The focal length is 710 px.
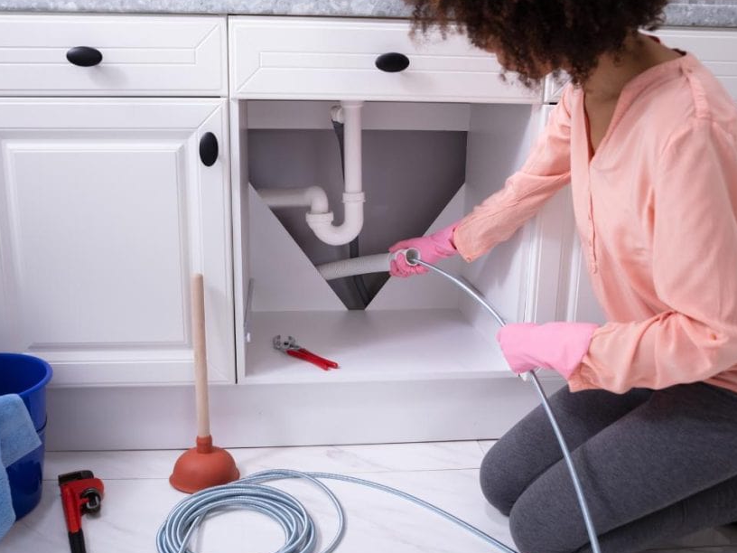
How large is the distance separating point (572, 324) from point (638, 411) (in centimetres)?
21

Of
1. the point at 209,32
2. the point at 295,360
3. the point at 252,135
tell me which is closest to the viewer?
the point at 209,32

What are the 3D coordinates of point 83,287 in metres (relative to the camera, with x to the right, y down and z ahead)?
(-0.53, 0.02, 1.30)

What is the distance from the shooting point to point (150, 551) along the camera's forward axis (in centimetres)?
115

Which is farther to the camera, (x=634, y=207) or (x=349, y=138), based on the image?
(x=349, y=138)

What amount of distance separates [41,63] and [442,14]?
2.40ft

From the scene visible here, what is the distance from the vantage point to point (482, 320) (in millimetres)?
1676

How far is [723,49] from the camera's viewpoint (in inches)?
53.5

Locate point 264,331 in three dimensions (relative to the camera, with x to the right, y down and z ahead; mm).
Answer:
(-249, 130, 1689)

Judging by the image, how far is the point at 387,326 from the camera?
1.75m

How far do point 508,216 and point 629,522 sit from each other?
56 centimetres

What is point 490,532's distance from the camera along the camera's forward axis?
1.23 metres

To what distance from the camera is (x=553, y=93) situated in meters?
1.33

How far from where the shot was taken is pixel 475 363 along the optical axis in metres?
1.49

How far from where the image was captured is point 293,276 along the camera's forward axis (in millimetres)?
1838

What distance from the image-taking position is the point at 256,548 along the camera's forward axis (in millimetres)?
1168

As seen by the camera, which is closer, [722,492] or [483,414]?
[722,492]

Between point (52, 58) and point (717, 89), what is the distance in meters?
1.03

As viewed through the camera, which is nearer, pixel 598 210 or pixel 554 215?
pixel 598 210

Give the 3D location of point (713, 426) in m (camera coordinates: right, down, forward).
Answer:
(0.50, 0.22, 1.04)

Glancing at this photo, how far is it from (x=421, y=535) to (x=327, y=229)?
0.71 meters

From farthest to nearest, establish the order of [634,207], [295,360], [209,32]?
[295,360] → [209,32] → [634,207]

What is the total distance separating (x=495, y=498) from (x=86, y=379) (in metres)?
0.80
